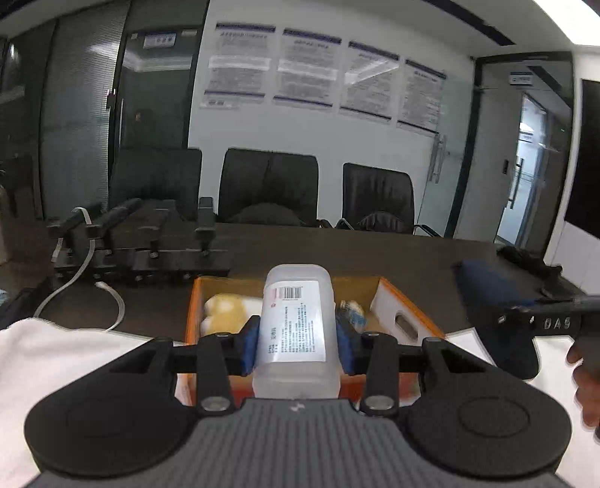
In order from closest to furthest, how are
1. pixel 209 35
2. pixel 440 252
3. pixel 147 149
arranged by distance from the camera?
1. pixel 440 252
2. pixel 147 149
3. pixel 209 35

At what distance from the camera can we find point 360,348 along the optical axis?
0.337 feet

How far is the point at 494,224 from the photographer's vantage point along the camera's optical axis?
341.5cm

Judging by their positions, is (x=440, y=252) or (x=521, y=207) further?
(x=521, y=207)

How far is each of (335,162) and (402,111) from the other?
3.236ft

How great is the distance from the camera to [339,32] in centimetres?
220.0

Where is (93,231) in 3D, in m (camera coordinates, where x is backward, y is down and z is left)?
(-0.391, -0.037, 0.357)

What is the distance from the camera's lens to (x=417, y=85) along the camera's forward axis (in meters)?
2.534

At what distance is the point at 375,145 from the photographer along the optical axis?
2778 mm

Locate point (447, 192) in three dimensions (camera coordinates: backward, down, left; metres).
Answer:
(-3.115, -0.753, -1.862)

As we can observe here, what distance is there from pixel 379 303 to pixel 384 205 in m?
1.233

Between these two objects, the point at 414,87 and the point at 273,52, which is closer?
the point at 273,52

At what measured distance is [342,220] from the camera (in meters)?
1.479

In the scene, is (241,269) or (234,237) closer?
(241,269)

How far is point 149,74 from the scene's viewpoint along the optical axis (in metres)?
2.122

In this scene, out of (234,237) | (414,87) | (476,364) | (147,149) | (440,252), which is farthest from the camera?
(414,87)

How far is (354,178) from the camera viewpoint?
1542mm

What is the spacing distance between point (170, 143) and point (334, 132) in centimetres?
167.8

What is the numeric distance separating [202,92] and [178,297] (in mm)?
2561

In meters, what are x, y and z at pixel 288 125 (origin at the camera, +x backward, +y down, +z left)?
(-2.570, -1.259, 0.101)

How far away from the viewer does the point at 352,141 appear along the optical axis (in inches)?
107.39

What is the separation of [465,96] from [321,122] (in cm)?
194.5

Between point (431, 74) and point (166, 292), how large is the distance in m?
3.421
